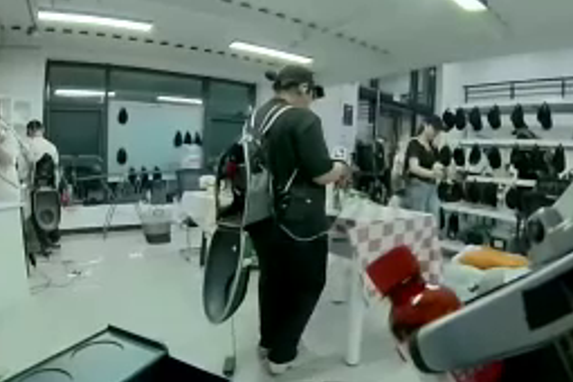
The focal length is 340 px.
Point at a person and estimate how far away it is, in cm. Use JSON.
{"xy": [290, 221], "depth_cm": 144.6}
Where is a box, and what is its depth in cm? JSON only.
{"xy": [70, 380], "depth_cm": 37.7}
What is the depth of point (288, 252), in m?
1.489
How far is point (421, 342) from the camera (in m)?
0.156
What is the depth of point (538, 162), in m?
3.002
